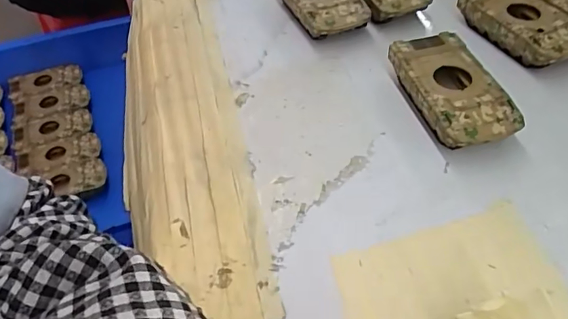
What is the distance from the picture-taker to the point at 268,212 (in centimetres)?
26.6

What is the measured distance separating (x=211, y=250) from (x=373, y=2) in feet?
0.766

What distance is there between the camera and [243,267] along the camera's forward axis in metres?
0.244

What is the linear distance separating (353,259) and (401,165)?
0.072 m

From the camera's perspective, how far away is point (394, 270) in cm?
23.4

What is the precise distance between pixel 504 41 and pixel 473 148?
110mm

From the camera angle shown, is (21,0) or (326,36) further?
(21,0)

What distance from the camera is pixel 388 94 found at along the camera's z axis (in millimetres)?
316

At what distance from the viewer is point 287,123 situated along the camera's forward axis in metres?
0.311

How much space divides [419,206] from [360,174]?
0.039m

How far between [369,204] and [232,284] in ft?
0.286

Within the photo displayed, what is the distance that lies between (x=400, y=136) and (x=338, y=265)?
0.330 feet

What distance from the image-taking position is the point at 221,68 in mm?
352

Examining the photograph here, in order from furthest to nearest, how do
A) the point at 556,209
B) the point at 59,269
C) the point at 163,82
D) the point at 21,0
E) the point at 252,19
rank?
the point at 21,0 > the point at 252,19 > the point at 163,82 > the point at 556,209 > the point at 59,269

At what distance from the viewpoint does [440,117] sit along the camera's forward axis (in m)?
0.277

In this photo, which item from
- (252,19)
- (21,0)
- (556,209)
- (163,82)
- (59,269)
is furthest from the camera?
(21,0)

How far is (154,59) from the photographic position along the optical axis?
1.165 feet

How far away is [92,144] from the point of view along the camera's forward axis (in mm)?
620

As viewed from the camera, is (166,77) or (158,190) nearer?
(158,190)

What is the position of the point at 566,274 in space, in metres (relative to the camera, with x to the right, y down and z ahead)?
(0.139, 0.057, 0.227)

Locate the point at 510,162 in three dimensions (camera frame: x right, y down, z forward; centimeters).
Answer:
(13.5, 0.2, 27.4)

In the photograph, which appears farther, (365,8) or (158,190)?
(365,8)

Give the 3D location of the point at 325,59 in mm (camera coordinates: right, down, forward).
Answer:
(32, -77, 356)
